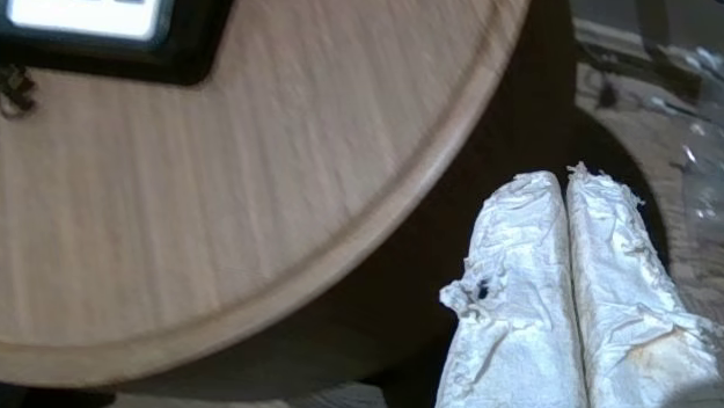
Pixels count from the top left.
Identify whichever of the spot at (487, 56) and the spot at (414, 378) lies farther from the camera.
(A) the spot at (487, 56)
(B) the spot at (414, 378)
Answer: (B)
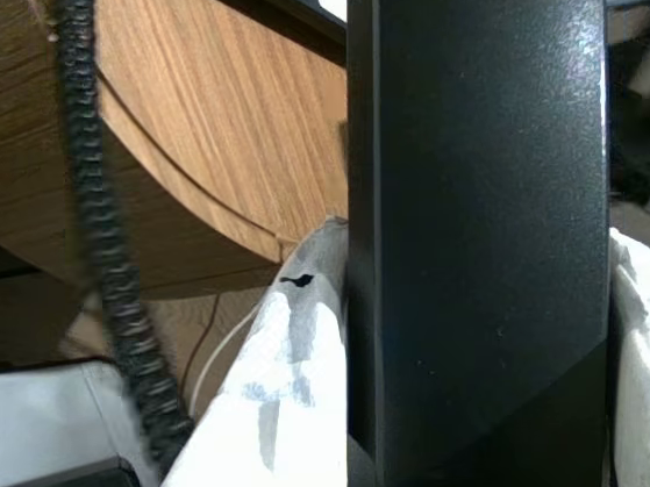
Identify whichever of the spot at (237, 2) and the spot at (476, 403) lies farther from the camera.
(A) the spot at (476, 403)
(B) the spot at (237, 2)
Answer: (B)
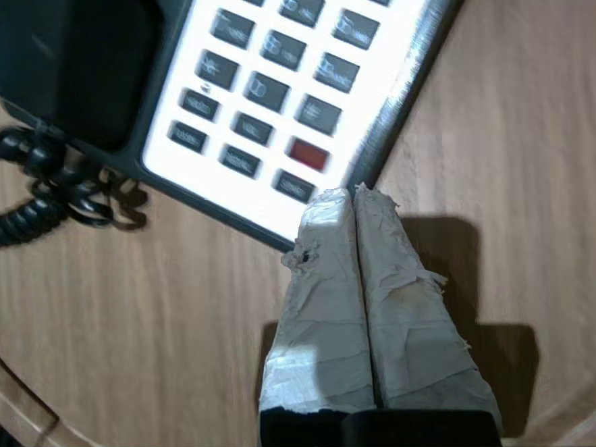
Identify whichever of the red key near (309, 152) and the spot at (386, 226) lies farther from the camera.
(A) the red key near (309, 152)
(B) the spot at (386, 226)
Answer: (A)
